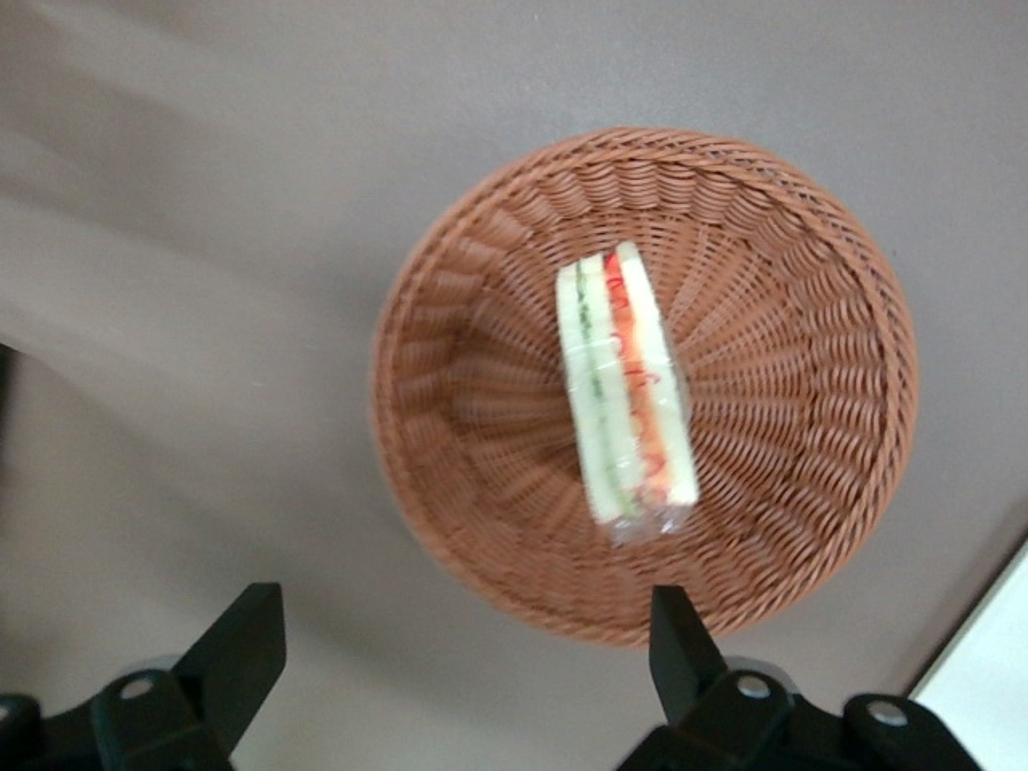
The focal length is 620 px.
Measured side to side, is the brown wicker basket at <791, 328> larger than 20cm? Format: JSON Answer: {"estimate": true}
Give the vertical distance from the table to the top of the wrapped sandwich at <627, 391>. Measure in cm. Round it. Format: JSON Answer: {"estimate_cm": 13}
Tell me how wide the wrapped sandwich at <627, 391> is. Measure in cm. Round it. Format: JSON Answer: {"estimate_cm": 5}
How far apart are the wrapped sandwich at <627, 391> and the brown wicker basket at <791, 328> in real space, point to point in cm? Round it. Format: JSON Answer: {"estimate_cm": 13}
